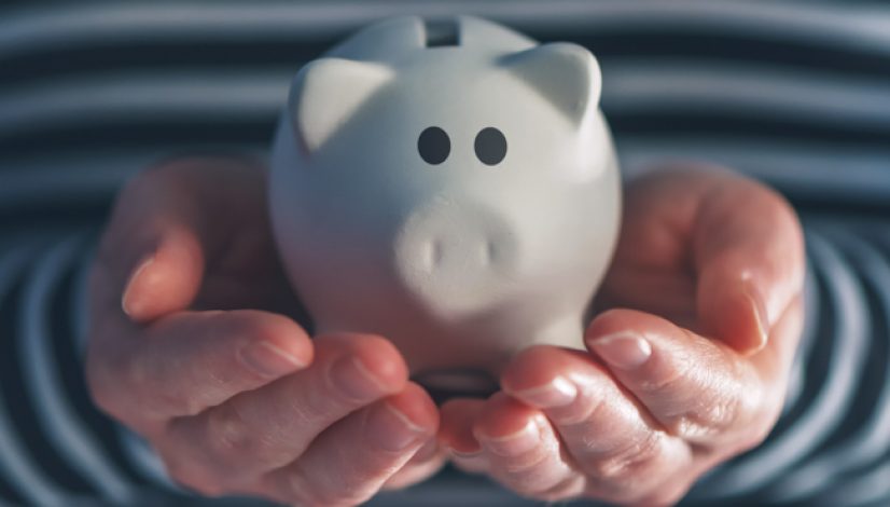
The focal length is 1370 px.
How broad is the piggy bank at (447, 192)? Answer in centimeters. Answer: Probably around 9.3 centimeters.
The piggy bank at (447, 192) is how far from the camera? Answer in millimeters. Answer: That's 332 millimeters.
